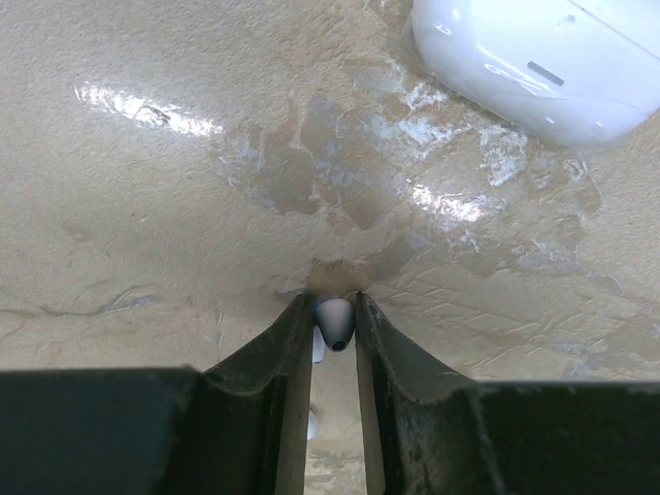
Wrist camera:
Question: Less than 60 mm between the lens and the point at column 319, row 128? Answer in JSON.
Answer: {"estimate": false}

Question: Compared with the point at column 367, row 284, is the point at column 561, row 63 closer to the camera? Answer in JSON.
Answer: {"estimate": true}

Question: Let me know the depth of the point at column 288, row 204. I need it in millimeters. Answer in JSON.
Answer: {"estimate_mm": 132}

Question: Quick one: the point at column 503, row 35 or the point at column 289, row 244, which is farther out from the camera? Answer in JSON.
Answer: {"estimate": "point at column 289, row 244"}

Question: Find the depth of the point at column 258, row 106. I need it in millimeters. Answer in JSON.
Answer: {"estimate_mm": 118}

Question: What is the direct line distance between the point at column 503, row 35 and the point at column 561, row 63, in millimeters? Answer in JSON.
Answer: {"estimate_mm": 15}

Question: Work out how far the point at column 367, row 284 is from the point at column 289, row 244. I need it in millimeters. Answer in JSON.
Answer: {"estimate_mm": 32}

